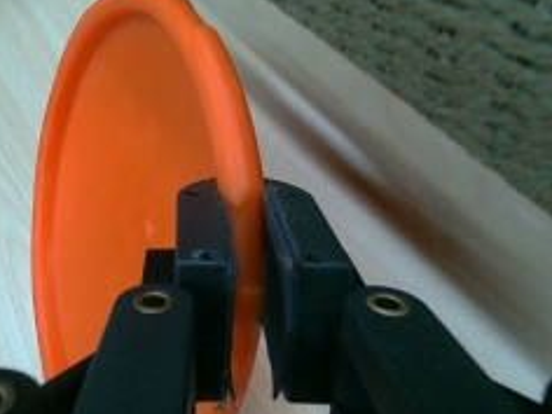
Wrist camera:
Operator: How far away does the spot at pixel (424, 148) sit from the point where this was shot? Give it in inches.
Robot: 8 inches
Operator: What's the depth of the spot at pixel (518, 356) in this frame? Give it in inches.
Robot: 7 inches
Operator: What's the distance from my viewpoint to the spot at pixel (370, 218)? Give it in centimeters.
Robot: 21 centimeters
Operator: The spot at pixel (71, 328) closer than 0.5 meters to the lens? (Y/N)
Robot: Y
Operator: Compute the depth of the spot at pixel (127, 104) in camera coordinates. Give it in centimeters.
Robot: 19 centimeters
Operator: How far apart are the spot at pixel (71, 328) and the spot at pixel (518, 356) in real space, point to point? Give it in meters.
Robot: 0.16 meters
